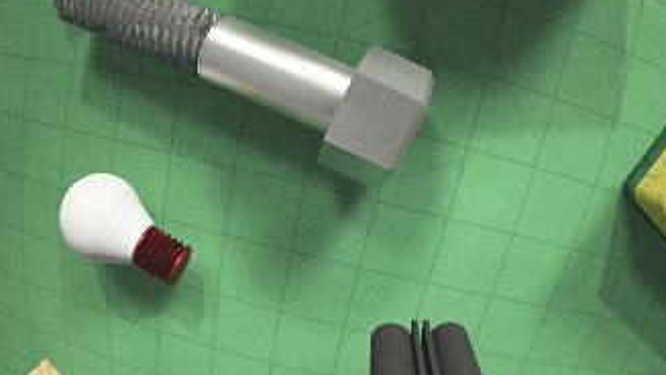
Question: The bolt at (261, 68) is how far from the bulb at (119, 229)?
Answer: distance from the bulb at (119, 229) to the bolt at (261, 68) is roughly 0.052 m

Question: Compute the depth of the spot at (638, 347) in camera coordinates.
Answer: Measured from the camera, the spot at (638, 347) is 0.115 m away.

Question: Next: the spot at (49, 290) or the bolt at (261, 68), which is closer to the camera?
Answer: Looking at the spot at (49, 290) and the bolt at (261, 68), what sits nearer the lens is the bolt at (261, 68).

